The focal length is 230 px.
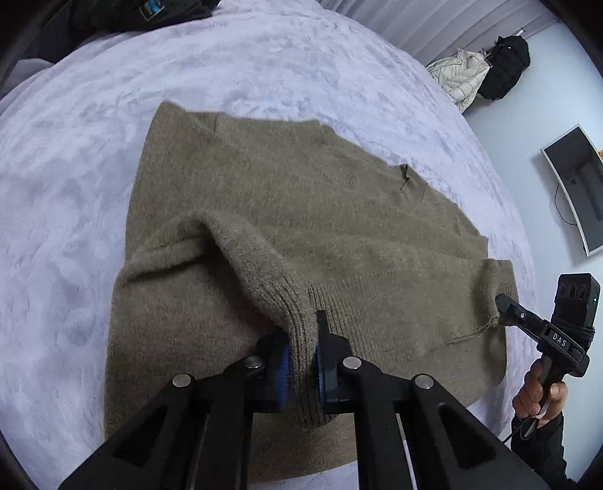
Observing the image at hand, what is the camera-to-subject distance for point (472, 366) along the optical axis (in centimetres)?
19.3

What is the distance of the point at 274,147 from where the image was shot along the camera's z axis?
0.572ft

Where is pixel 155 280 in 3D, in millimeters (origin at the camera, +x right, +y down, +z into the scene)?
(-77, 13, 104)

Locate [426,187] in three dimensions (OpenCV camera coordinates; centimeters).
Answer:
(16.2, -9.1, 26.3)

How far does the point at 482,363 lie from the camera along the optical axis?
0.659ft

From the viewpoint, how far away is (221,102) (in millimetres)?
178

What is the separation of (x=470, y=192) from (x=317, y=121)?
351 mm

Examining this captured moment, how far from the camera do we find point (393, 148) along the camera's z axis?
280 millimetres

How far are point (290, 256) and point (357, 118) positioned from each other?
23.5 centimetres

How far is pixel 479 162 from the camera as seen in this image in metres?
0.48

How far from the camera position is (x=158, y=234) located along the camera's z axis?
10.6cm

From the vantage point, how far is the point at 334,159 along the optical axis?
208 millimetres

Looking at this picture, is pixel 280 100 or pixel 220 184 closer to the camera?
pixel 220 184

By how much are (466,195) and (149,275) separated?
46.7cm

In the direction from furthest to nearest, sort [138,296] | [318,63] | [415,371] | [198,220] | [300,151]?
1. [318,63]
2. [300,151]
3. [415,371]
4. [198,220]
5. [138,296]

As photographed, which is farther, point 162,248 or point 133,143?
point 133,143

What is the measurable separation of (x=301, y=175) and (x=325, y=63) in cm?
29.4
